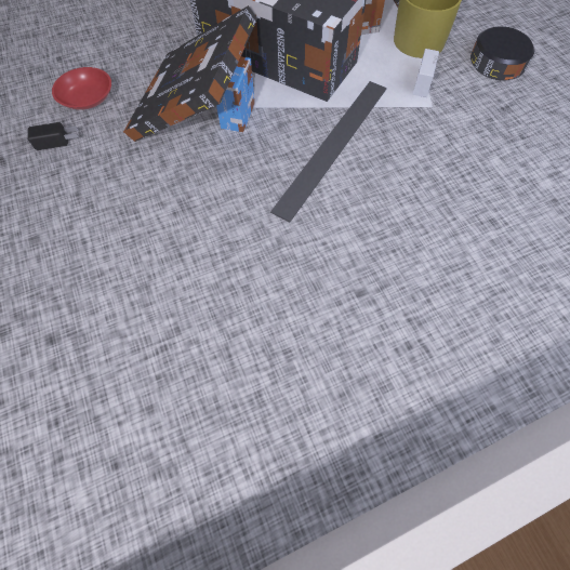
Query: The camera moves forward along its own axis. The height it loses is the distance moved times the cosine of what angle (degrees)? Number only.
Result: 26
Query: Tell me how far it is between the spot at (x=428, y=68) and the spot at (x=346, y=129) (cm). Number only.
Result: 14.6
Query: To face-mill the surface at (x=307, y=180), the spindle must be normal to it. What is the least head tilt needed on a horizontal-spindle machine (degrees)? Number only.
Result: 90
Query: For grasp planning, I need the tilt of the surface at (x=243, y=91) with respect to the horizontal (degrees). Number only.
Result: 90
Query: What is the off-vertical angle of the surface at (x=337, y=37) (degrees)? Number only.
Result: 0
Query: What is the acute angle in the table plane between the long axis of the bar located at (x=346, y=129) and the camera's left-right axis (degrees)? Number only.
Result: 58
